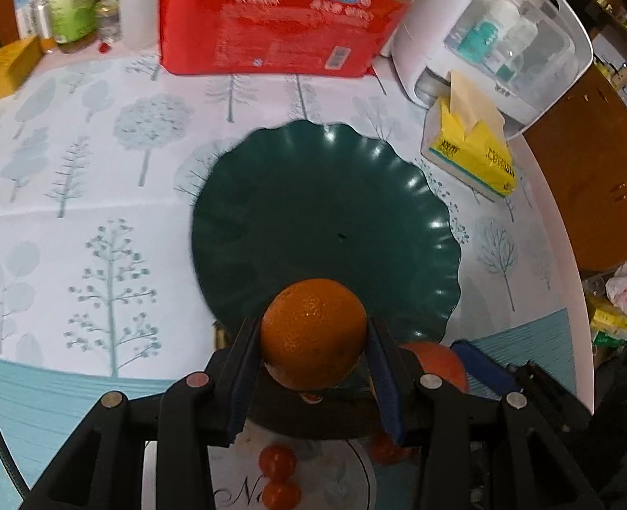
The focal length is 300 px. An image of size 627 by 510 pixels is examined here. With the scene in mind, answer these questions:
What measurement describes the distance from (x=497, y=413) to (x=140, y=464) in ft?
0.33

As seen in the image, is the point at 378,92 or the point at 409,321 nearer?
the point at 409,321

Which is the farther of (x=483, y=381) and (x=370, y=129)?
(x=370, y=129)

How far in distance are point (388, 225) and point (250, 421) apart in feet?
0.69

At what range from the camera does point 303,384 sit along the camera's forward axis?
0.355 feet

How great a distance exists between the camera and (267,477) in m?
0.17

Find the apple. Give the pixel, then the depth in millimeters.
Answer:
(436, 359), 160 millimeters

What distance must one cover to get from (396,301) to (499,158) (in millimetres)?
244

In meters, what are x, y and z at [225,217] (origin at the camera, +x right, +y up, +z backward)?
(-0.069, 0.029, -0.225)

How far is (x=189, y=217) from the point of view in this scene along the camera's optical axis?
0.758ft

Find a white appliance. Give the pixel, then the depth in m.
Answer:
(493, 31), 0.296 m

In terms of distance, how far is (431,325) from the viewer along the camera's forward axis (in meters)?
0.24

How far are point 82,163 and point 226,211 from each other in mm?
166

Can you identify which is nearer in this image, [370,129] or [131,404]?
[131,404]

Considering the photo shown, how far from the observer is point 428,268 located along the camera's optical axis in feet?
0.87

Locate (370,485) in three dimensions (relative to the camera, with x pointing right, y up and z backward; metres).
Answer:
(0.049, -0.195, -0.192)

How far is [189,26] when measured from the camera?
0.21 metres

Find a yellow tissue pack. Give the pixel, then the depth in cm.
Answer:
(471, 150), 30.8 cm

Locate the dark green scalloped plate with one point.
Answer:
(312, 212)

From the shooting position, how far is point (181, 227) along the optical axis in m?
0.23

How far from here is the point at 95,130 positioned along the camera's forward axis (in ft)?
0.75
